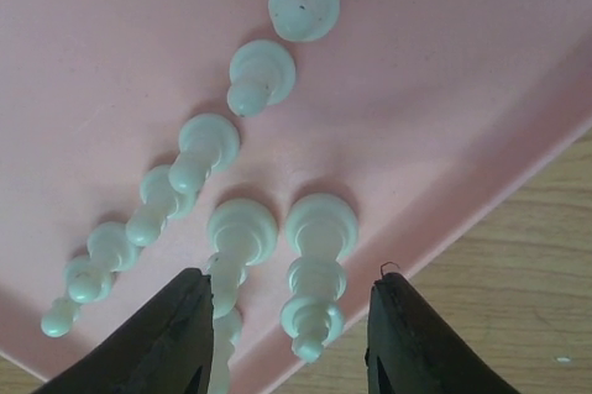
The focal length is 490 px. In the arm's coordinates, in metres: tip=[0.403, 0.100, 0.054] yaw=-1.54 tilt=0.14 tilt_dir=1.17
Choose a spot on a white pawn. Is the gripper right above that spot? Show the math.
White pawn: pixel (320, 229)
Going straight down, the gripper lands at: (314, 200)
Offset right in the picture ≈ 0.003 m
Offset up in the picture ≈ -0.007 m
Picture right, in the arm's axes = (cos(yaw), sin(yaw)) = (cos(-1.54), sin(-1.54)) = (0.031, -1.000)
Picture up, in the arm's axes = (-sin(yaw), cos(yaw)) = (1.000, 0.031)
Move = offset right × picture right + offset up × picture up = 0.003 × (0.031, -1.000) + (-0.007) × (1.000, 0.031) = (-0.007, -0.003) m
Goal = tip + move = (0.403, 0.100) + (-0.007, -0.003) = (0.396, 0.097) m
Length of the move = √((-0.007)² + (-0.003)²) = 0.008 m
Lined up (within 0.02 m)? 0.008 < 0.02, so yes
